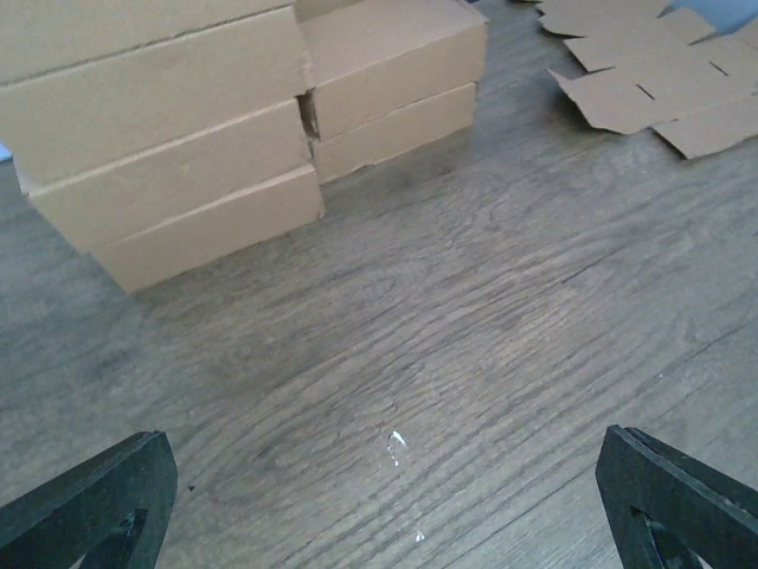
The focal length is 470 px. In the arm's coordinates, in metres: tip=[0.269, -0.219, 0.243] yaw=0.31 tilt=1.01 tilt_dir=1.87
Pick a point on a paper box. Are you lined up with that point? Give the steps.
Paper box: pixel (69, 121)
Where the gripper would land, going straight down: (384, 547)
Gap right in the image ≈ -0.179 m
Gap up in the image ≈ 0.201 m
Image right, in the arm's axes = (cos(yaw), sin(yaw)) = (cos(0.31), sin(0.31)) = (0.952, 0.305)
Image up, in the arm's axes = (-sin(yaw), cos(yaw)) = (-0.305, 0.952)
Move = gap right × image right + gap up × image up = -0.179 × (0.952, 0.305) + 0.201 × (-0.305, 0.952) = (-0.232, 0.137) m
Goal = tip + move = (0.269, -0.219) + (-0.232, 0.137) = (0.037, -0.082) m
Length of the move = √((-0.232)² + 0.137²) = 0.269 m
Lined up (within 0.02 m)? 0.269 ≥ 0.02, so no
